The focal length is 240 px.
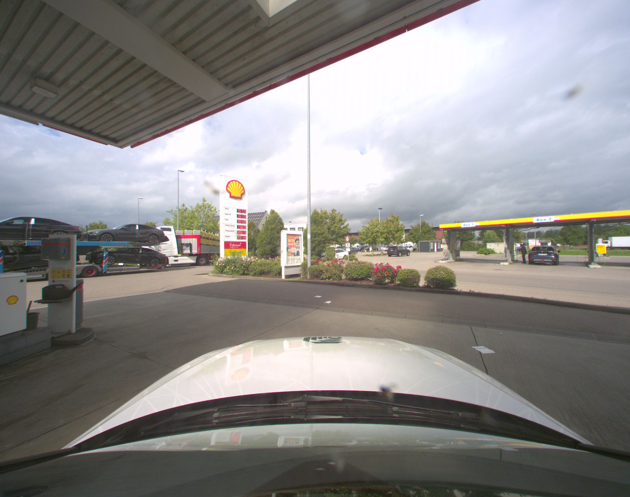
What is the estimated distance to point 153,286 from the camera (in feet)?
35.7

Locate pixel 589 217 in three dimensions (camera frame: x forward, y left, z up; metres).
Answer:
(16.00, -18.35, 1.97)

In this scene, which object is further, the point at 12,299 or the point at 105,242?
the point at 105,242

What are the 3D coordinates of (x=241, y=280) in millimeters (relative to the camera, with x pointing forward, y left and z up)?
(12615, 4157, -1767)

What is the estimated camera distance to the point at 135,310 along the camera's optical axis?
6394mm

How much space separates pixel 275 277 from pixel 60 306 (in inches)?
377

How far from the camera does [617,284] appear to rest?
9959 mm

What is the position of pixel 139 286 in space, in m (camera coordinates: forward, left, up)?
(10.98, 8.37, -1.83)

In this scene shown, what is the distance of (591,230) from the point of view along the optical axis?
677 inches

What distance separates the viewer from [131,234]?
1721 cm

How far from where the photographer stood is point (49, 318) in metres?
4.12

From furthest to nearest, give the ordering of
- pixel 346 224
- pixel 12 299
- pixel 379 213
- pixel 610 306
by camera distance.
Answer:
1. pixel 379 213
2. pixel 346 224
3. pixel 610 306
4. pixel 12 299

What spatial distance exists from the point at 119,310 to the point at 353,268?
26.4 ft

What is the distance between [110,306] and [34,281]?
4.06 meters

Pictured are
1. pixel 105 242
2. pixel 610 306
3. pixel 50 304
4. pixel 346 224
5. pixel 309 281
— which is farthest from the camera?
pixel 346 224

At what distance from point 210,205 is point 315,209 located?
4718 centimetres

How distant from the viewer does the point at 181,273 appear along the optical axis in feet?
58.7

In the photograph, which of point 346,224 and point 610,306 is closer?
point 610,306

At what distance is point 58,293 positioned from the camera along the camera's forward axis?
162 inches

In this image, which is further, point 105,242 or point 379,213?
point 379,213

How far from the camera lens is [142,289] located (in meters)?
10.3

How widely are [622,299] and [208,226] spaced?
216 feet

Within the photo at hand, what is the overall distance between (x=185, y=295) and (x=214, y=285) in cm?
220
